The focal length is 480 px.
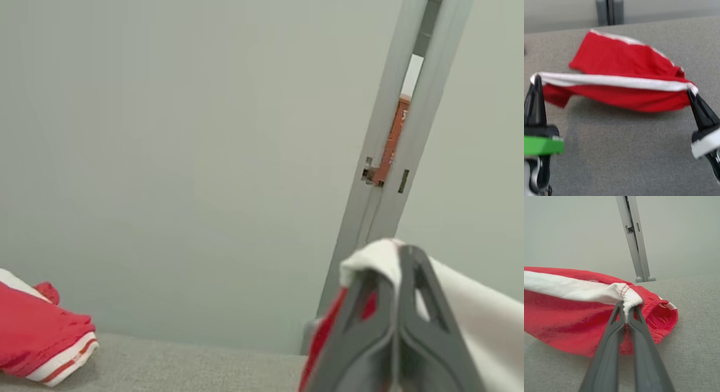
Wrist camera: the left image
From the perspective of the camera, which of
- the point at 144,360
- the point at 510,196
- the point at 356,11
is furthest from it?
the point at 510,196

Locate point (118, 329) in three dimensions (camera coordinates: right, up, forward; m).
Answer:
(-0.200, -0.191, 0.729)

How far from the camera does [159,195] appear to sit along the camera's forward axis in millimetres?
671

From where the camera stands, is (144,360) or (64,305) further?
(64,305)

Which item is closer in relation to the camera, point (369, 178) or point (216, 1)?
point (216, 1)

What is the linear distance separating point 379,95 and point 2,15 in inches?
17.26

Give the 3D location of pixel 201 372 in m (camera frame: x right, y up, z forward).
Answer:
(-0.045, -0.136, 0.376)

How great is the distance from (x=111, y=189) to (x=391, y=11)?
0.423m

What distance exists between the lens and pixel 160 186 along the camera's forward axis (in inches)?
26.28

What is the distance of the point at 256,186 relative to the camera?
669mm

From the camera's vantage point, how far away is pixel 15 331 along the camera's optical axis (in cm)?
34.0

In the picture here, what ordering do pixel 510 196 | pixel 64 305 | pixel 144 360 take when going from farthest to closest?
1. pixel 64 305
2. pixel 510 196
3. pixel 144 360

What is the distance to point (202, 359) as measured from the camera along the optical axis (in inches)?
15.67

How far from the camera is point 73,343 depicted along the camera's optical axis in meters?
0.345

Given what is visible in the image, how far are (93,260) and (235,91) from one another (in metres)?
0.296

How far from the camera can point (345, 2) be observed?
0.599 meters

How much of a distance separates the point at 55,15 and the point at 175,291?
36.8 centimetres

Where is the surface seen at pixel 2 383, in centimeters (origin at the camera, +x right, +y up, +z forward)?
(-16.1, -12.0, 33.3)

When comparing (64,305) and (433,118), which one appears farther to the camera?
(64,305)

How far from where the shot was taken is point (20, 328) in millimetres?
343

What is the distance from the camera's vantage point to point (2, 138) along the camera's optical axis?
2.131 feet

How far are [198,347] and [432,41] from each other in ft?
1.537

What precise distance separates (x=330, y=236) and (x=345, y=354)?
624 mm
